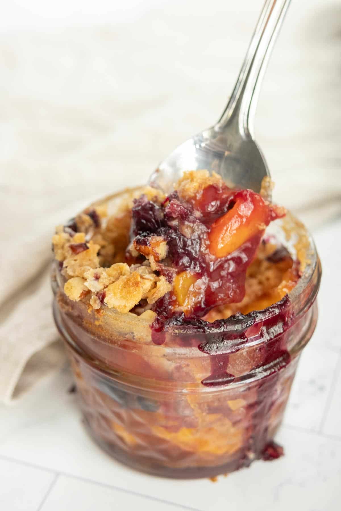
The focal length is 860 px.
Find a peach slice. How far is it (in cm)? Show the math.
Location: (239, 224)
Edges: (211, 253), (262, 199)
Span in pixels = sqrt((262 - 211)**2 + (253 - 199)**2) = 74 px
Actual span ~ 1.9 cm
Distance from the camera = focal length * actual span / span in pixels = 860 * 1.9 / 74 = 22.1 cm
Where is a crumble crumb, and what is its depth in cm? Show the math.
Location: (127, 291)
Edges: (106, 304), (149, 279)
Span in pixels = sqrt((149 - 106)**2 + (304 - 279)**2) = 50 px
Actual span ~ 1.2 cm
Distance from the camera = focal length * actual span / span in pixels = 860 * 1.2 / 50 = 20.6 cm
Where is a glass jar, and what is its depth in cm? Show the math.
Location: (191, 374)
Edges: (83, 411), (312, 333)
Span in pixels = sqrt((312 - 83)**2 + (411 - 333)**2) = 242 px
Actual span ~ 6.3 cm
Distance from the camera = focal length * actual span / span in pixels = 860 * 6.3 / 242 = 22.4 cm
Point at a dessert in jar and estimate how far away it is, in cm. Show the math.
Location: (185, 321)
Edges: (185, 173), (187, 477)
Span in pixels = sqrt((187 - 185)**2 + (477 - 173)**2) = 304 px
Actual span ~ 7.9 cm
Distance from the camera = focal length * actual span / span in pixels = 860 * 7.9 / 304 = 22.3 cm
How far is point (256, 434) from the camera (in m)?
0.238
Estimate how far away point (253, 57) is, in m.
0.239
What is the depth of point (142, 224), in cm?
22.2
